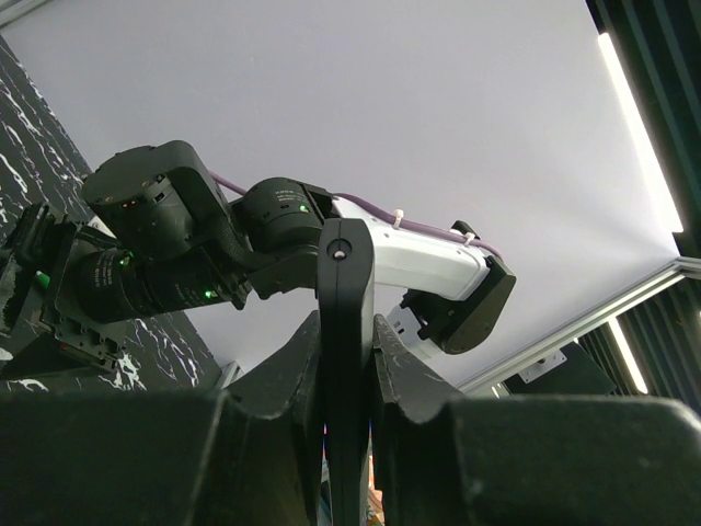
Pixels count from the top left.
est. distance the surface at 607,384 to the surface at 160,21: 1180 mm
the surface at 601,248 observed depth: 890 mm
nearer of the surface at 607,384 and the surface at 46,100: the surface at 46,100
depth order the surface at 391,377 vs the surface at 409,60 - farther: the surface at 409,60
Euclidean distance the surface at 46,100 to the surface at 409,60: 657 mm
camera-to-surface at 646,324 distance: 3277 mm
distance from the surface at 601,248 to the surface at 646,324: 3007 mm
